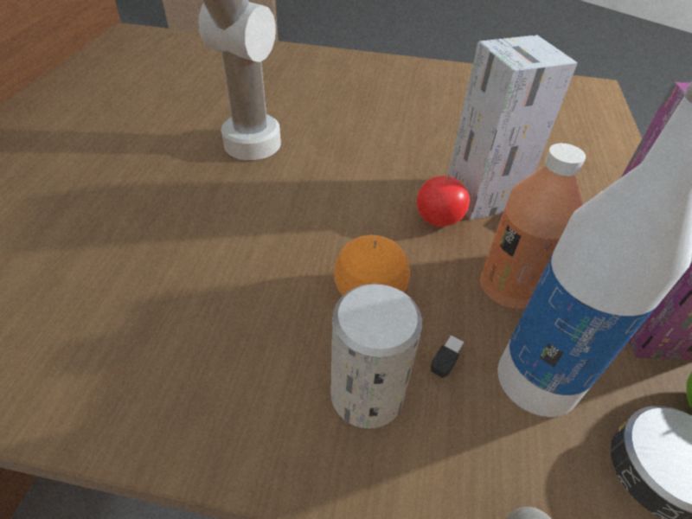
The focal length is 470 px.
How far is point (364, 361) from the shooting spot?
1.092 feet

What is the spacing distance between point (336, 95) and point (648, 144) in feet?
1.656

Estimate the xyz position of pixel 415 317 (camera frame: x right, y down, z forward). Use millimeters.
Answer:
(51, 42, 345)

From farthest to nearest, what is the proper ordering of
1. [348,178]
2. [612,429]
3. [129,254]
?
[348,178], [129,254], [612,429]

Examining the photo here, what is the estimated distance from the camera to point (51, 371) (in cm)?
44.1

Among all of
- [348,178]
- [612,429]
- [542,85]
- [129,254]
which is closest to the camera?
[612,429]

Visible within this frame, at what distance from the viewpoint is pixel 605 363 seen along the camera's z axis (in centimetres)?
36.6

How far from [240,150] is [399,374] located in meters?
0.436

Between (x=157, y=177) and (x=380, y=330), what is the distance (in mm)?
449

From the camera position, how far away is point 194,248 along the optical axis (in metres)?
0.557

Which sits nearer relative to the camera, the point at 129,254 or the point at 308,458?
the point at 308,458

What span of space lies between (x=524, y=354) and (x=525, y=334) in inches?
0.74

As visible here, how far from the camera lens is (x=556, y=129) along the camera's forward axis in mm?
769

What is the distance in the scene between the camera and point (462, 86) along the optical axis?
0.860 meters

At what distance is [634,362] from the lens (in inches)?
18.45

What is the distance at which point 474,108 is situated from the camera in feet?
1.788

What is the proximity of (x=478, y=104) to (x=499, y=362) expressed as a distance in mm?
285

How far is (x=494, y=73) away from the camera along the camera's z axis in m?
0.496

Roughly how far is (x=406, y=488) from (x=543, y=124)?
403 millimetres

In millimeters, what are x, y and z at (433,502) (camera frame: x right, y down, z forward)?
(69, 191, 373)

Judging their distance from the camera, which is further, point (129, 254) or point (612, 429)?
point (129, 254)

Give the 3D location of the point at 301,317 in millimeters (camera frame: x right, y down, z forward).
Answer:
(-46, 60, 493)
